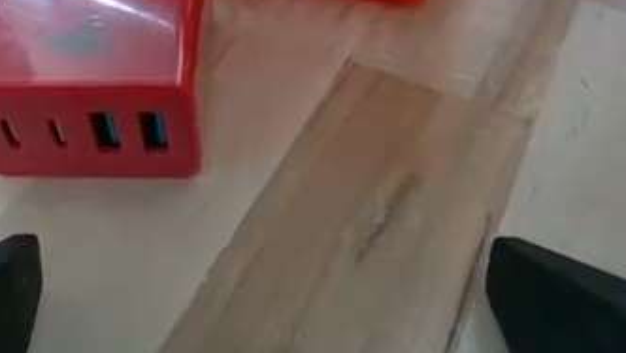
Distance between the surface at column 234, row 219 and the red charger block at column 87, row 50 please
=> 4.0 cm
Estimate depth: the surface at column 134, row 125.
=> 10.3 cm
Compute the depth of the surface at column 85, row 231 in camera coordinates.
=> 10.3 cm
